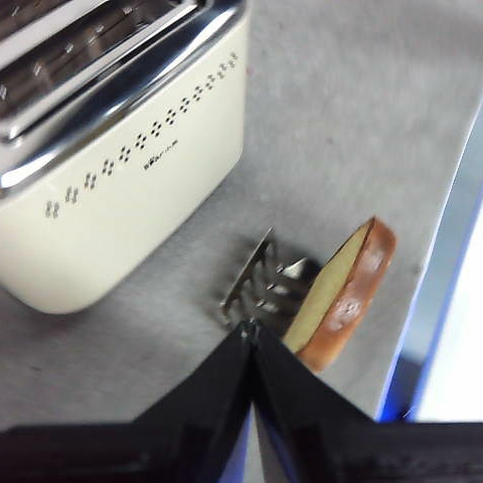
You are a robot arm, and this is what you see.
quick check: the toaster near [84, 120] left or right of the tool tip Answer: left
How far must I translate sideways so my jaws align with the bread near [338, 299]? (in centimetres) Positive means right. Answer: +4.8
What's the range from the camera to the toaster near [84, 120]? (in centimetres) Answer: 24.6
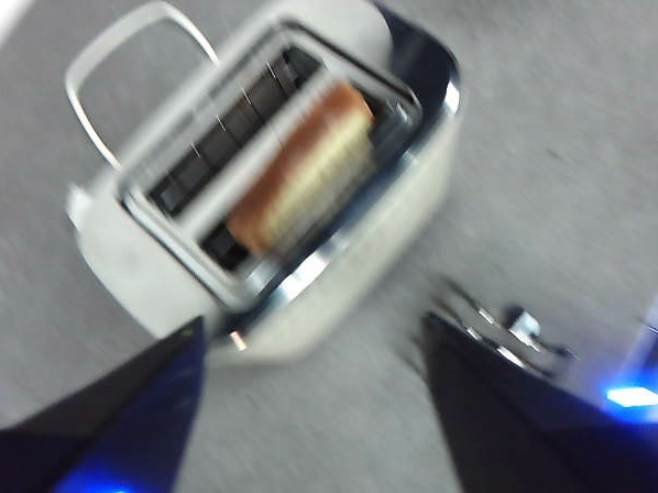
quick check: the toaster near [155, 240] left or right of the tool tip Answer: left
How far must I translate sideways so my jaws align with the bread near [307, 179]? (in centimetres) Positive means right. Answer: -0.4
What's the range from the camera to the bread near [307, 179]? (in centimetres) Answer: 28.7
